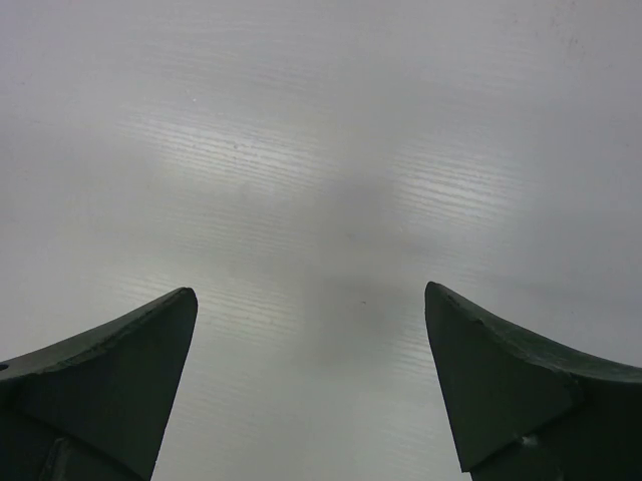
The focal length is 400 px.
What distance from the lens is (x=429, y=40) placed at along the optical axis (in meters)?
0.234

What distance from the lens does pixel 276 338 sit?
0.881 feet

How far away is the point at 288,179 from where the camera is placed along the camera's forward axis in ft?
0.842

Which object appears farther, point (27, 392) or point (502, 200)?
point (502, 200)

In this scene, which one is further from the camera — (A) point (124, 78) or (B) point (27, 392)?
(A) point (124, 78)

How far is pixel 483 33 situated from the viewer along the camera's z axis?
9.02 inches

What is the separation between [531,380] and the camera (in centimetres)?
7.4

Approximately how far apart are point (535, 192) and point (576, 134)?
0.039m

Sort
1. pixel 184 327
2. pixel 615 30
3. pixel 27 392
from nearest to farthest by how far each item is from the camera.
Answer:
1. pixel 27 392
2. pixel 184 327
3. pixel 615 30

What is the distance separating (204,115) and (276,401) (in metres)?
0.199

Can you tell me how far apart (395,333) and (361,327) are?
22 millimetres

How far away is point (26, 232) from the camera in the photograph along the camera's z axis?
29.1 centimetres

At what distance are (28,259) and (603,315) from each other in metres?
0.393

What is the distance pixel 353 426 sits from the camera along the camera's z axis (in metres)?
0.266

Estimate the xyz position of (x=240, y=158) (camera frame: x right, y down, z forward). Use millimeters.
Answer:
(-54, -56, 260)

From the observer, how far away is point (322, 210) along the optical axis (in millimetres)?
255

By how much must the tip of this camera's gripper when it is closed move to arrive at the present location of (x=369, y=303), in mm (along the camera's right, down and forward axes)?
(35, 19, 107)

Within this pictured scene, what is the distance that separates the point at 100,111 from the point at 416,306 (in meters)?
0.251

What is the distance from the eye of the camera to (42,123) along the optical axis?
0.918 feet

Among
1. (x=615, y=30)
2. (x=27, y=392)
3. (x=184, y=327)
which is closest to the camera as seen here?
(x=27, y=392)

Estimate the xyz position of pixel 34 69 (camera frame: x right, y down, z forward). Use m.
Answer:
(-0.203, -0.123, 0.276)

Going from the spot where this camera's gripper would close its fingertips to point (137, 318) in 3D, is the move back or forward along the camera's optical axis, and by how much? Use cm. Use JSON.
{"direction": "back", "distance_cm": 4.0}

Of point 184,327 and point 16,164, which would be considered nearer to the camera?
point 184,327

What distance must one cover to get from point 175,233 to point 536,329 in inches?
9.54

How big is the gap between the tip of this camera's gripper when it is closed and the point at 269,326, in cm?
12.9

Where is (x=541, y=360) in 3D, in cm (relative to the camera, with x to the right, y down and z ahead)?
(4.3, 2.3, 7.7)

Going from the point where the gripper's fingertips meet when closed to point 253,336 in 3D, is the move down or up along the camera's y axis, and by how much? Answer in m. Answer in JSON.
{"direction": "down", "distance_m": 0.044}
